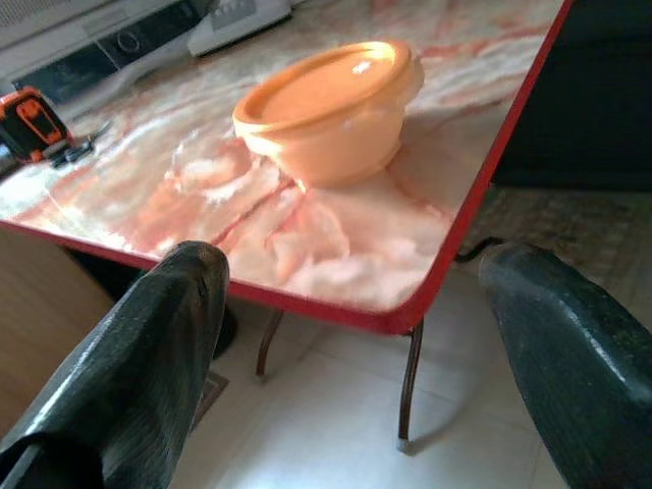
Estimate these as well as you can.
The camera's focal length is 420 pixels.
Measured from the camera, the bowl at (331, 107) is 9 in away.
Of the spot at pixel (410, 15) and the spot at pixel (161, 269), the more distant from the viewpoint is the spot at pixel (410, 15).
The spot at pixel (631, 274) appears at a camera distance of 36 in.
The spot at pixel (222, 225) sits 11 in from the camera.
